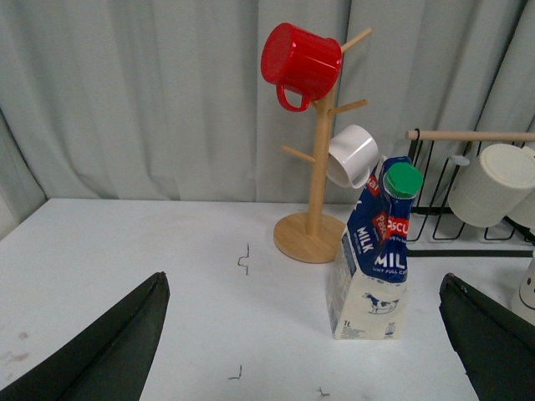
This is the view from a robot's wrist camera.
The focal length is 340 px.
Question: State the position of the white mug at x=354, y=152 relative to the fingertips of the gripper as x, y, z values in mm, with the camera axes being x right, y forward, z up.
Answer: (112, 363, 95)

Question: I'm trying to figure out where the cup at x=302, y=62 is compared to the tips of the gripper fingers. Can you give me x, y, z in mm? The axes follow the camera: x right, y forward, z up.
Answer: (28, 251, 174)

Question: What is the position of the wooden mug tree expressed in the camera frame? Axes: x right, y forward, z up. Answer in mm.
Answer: (62, 523, -50)

